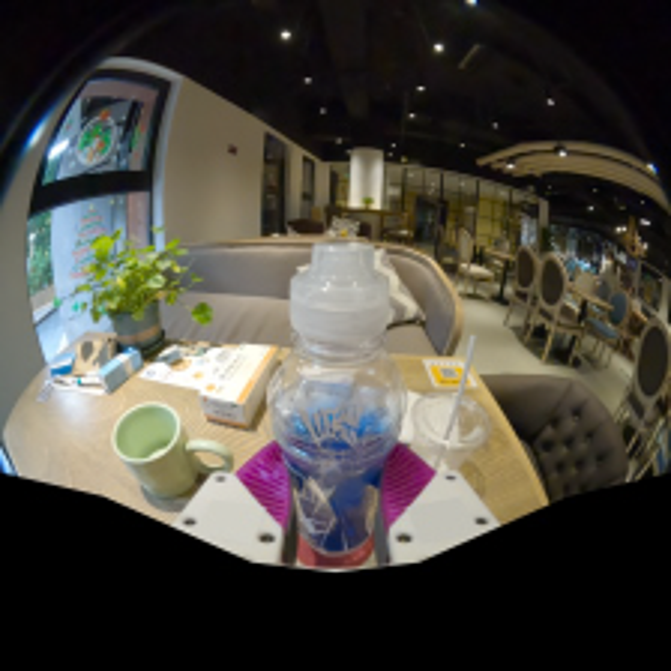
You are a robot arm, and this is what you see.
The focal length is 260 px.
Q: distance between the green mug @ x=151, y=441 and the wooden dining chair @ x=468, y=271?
3800 mm.
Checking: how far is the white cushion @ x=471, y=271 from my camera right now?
3241 mm.
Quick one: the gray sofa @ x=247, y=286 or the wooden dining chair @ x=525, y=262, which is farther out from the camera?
The wooden dining chair.
